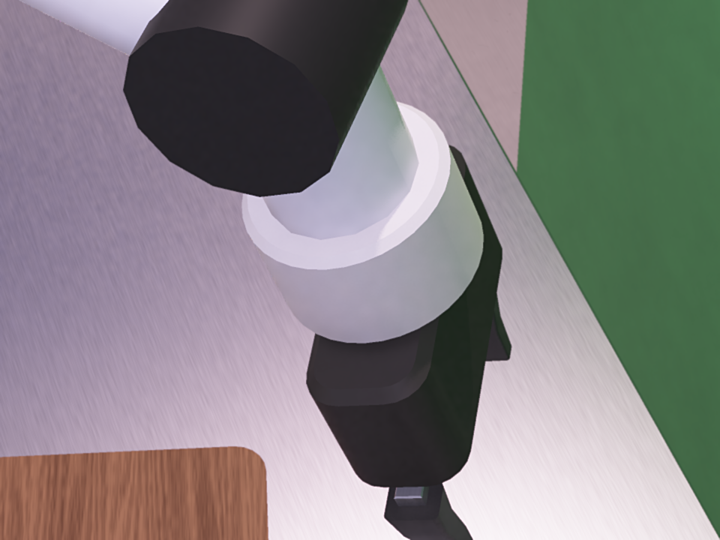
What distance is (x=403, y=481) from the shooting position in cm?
81.2

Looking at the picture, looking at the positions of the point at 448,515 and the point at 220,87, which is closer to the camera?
the point at 220,87

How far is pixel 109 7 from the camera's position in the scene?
705 millimetres

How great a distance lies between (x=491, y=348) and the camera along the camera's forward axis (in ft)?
2.999

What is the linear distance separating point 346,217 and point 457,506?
292 mm

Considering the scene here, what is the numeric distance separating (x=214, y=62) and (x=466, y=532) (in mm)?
247

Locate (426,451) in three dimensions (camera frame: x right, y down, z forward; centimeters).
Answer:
(2.3, 6.2, 79.6)

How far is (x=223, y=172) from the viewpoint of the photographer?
2.355ft

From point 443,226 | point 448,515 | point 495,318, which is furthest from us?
point 495,318

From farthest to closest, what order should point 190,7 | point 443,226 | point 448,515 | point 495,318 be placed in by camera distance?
point 495,318, point 448,515, point 443,226, point 190,7

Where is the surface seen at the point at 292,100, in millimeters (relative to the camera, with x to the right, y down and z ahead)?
(-20, -50, 684)

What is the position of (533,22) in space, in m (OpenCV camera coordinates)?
(0.109, -0.156, 1.466)

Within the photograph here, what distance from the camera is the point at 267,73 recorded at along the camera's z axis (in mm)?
679

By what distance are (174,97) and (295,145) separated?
0.039 m

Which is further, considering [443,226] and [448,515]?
[448,515]

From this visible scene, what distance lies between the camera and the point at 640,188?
4.463ft

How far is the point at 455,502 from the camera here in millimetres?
1012

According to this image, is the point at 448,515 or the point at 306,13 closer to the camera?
the point at 306,13

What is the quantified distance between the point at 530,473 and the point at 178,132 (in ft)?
1.186

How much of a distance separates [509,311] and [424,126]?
31.8 centimetres

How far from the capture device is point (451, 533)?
0.833m

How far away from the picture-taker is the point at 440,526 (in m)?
0.821

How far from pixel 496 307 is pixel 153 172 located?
0.290 metres
